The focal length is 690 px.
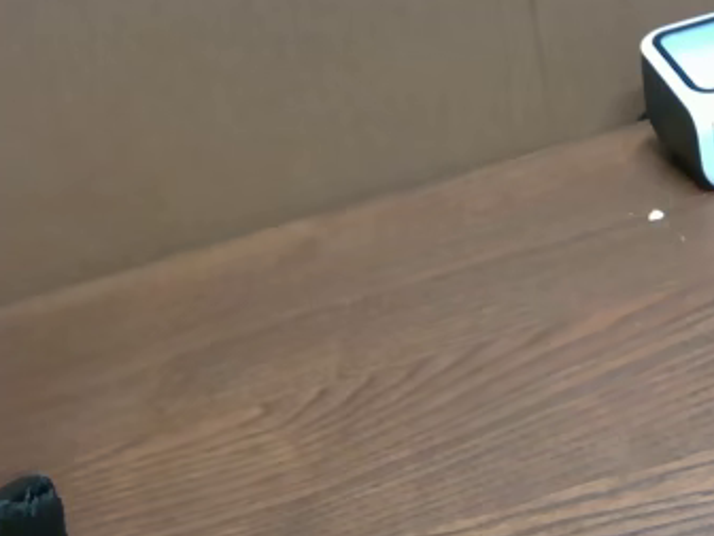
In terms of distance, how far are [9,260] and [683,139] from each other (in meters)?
0.584

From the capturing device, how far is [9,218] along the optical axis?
0.637 m

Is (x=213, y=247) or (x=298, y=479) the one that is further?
(x=213, y=247)

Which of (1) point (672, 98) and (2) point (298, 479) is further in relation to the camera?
(1) point (672, 98)

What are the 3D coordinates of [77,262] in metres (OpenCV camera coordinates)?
(-0.255, -0.005, 0.660)

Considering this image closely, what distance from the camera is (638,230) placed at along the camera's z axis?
44.7 centimetres

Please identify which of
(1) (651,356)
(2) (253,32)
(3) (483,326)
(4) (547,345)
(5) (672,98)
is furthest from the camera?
(2) (253,32)

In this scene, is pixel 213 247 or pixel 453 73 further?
pixel 213 247

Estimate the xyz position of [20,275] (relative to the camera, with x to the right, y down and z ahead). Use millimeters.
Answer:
(-308, 7, 664)

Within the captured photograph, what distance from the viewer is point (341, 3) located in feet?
1.823

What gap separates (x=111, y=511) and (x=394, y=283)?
0.224 meters

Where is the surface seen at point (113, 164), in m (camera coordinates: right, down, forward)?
(-0.208, -0.089, 0.616)

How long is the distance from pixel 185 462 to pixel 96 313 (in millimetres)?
243

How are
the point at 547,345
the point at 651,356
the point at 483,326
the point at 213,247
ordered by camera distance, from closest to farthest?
1. the point at 651,356
2. the point at 547,345
3. the point at 483,326
4. the point at 213,247

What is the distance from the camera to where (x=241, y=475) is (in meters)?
0.364

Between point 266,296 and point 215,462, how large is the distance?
16.8 cm

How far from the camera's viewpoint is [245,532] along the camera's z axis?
329mm

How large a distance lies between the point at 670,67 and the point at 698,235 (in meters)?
0.133

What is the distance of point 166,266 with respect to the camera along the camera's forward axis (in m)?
0.627

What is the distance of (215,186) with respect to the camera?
62.6cm

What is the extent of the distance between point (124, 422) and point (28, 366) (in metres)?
0.145

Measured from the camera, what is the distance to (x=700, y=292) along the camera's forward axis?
37.3 centimetres

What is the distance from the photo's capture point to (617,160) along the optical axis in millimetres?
544
